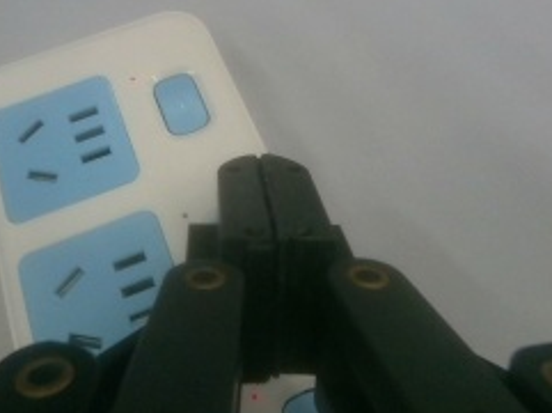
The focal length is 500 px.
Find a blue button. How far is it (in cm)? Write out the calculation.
Position in the image: (179, 104)
Edge pixels: (160, 113), (201, 97)
Size in the image = sqrt((201 - 160)^2 + (113 - 97)^2) = 44 px
Actual size: about 1.2 cm
Distance from the camera = focal length * actual size / size in the image = 500 * 1.2 / 44 = 13.6 cm
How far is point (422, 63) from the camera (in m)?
0.17
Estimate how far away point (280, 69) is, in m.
0.17
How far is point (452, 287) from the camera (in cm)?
13.9
